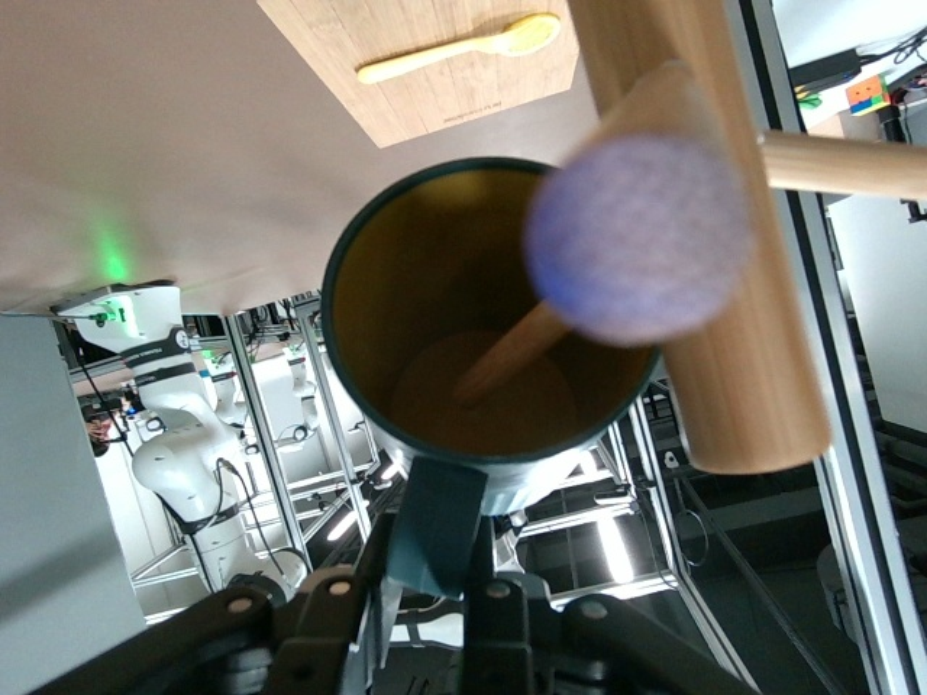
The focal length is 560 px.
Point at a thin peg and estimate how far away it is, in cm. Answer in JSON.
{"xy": [509, 356], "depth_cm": 15.0}
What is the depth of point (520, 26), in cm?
46.6
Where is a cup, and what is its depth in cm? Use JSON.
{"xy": [420, 335], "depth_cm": 19.7}
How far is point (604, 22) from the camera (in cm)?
9.5
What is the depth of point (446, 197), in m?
0.154
